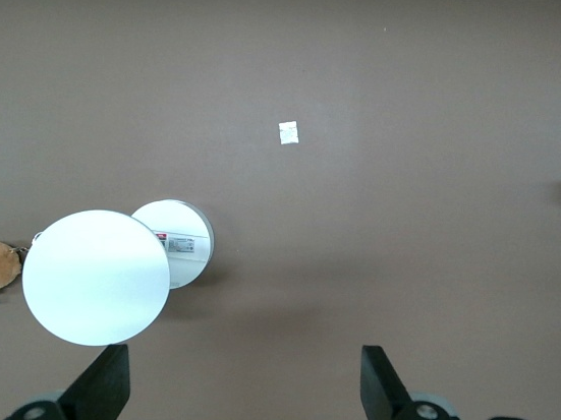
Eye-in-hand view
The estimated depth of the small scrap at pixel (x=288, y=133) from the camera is 0.542 m.
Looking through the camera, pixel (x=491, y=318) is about 0.571 m away.
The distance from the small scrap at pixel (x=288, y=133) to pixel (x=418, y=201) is 0.206 m.
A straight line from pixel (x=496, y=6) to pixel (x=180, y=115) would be 0.461 m long.
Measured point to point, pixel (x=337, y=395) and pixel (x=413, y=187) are 0.315 m apart.
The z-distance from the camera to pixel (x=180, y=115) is 0.534 m.
